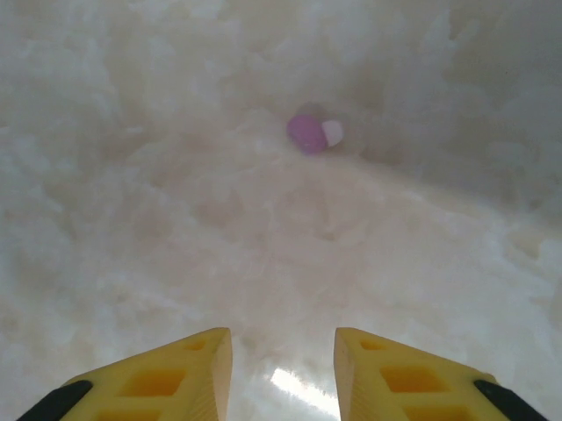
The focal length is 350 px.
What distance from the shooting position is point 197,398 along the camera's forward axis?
0.199 feet

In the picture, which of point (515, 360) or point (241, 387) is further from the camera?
point (241, 387)

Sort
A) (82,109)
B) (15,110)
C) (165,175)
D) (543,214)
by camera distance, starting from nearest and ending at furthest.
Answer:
(543,214), (165,175), (82,109), (15,110)

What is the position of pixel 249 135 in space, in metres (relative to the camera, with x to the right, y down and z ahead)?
(-0.017, -0.043, 0.189)

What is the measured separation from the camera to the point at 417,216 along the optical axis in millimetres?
161

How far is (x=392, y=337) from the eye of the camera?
0.546ft

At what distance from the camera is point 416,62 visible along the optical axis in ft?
0.52

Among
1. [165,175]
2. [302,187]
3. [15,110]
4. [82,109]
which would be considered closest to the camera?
[302,187]

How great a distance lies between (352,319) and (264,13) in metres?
0.17

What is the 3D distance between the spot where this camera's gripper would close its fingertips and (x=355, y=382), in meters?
0.03

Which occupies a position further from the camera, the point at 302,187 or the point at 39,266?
the point at 39,266

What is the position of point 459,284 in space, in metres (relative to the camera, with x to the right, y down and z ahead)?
(0.081, 0.032, 0.155)

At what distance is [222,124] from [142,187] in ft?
0.22

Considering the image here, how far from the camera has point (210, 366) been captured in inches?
2.76

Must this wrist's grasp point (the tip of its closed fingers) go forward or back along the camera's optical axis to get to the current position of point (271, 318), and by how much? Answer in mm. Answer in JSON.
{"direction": "forward", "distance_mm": 95}

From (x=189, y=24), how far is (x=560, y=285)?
0.23 metres

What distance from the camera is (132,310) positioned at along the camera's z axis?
22.3 cm

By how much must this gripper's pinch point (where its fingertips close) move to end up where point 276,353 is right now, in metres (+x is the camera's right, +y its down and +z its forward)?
(-0.003, 0.040, 0.095)

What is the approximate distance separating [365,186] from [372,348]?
0.10 metres

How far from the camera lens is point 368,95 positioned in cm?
16.7

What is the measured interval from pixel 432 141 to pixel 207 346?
0.437 ft

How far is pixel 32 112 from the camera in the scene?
250mm

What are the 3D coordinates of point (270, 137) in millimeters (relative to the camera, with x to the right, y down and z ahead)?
(-6, -41, 185)

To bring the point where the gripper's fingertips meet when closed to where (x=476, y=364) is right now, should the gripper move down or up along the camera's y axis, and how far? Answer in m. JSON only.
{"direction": "down", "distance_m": 0.032}

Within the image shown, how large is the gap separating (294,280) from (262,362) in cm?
5.1

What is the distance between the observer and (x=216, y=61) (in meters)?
0.20

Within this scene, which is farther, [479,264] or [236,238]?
[236,238]
